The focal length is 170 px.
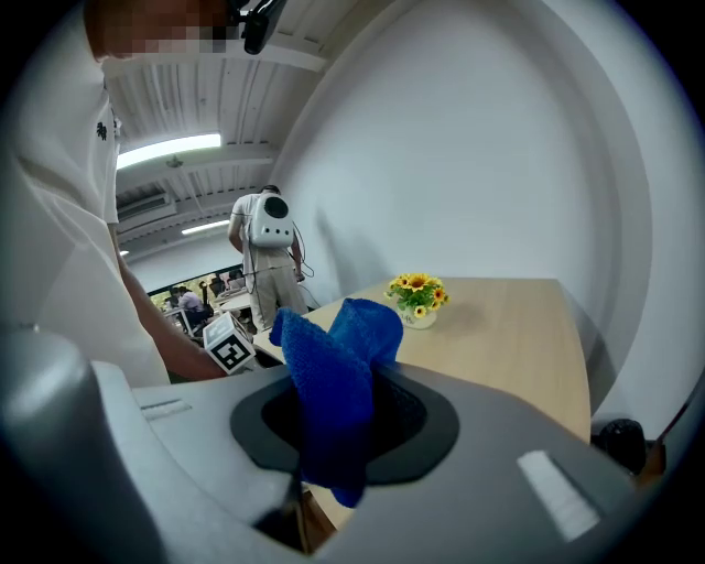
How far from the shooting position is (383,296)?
86.6 cm

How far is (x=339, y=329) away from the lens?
9.8cm

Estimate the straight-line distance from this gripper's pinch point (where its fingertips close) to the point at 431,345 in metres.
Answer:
0.391

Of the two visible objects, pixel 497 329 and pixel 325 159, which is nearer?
pixel 497 329

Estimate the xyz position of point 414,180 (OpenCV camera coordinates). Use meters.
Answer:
(0.365, -0.584, 0.859)

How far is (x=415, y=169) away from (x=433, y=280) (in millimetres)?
741

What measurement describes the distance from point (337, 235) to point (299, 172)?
1.026 m

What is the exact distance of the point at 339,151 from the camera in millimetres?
1204

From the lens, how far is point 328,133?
121.0cm

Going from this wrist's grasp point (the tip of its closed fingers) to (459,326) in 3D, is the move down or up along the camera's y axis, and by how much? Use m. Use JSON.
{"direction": "down", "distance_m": 0.089}

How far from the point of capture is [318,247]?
1989 millimetres

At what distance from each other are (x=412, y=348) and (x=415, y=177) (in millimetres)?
911

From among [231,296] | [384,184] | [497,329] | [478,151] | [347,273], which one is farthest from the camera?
[231,296]

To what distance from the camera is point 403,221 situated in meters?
1.021

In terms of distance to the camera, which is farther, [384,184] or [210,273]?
[210,273]

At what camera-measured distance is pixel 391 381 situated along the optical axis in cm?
7.3

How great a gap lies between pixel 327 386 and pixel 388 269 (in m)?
1.232

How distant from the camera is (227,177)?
99.84 inches

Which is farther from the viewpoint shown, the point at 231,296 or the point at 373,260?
the point at 231,296

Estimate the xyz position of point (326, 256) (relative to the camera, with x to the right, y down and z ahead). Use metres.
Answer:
(-0.298, -0.276, 1.907)

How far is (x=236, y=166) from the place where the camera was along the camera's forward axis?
7.614 feet

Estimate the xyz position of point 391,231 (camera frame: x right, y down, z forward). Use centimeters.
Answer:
(27.4, -33.5, 112.2)

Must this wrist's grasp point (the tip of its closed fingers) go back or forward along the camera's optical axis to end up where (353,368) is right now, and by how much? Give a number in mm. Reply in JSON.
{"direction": "back", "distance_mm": 33}

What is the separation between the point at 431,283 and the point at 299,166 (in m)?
2.085

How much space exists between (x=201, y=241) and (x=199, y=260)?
0.548 metres

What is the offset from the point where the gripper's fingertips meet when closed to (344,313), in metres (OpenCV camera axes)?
(0.002, -0.031, 0.000)

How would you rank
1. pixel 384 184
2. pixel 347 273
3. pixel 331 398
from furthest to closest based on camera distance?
pixel 347 273 > pixel 384 184 > pixel 331 398
